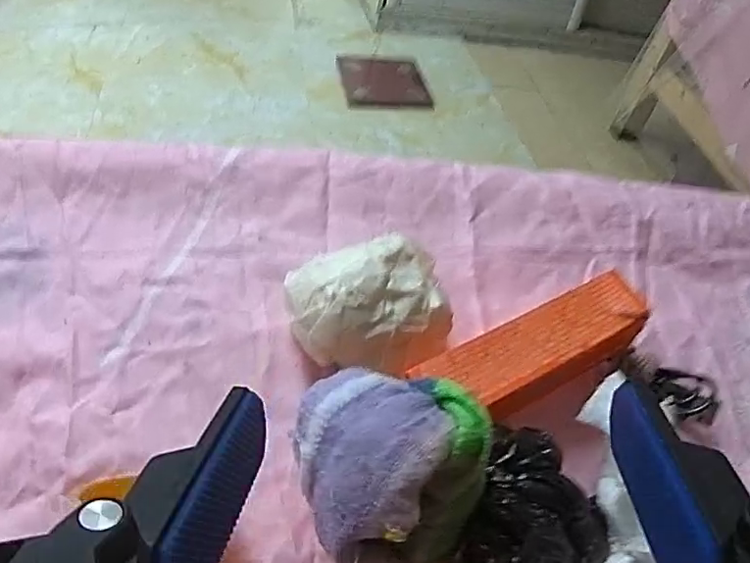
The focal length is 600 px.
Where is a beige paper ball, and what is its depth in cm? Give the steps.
Position in the image: (367, 296)
Opposite edges: (293, 337), (442, 289)
Span in the image = √((442 - 293)² + (337 - 289)²) = 157 px
True span ≈ 5.2 cm
Distance from the camera = focal length × true span / span in the image = 600 × 5.2 / 157 = 19.9 cm
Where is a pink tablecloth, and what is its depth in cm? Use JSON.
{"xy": [38, 321], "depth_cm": 18.0}
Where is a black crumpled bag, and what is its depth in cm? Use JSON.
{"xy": [533, 546], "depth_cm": 13.2}
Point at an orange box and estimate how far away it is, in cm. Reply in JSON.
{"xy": [538, 345], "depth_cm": 19.4}
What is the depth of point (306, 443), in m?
0.14
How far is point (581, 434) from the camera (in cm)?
20.7
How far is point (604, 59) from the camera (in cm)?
218.6
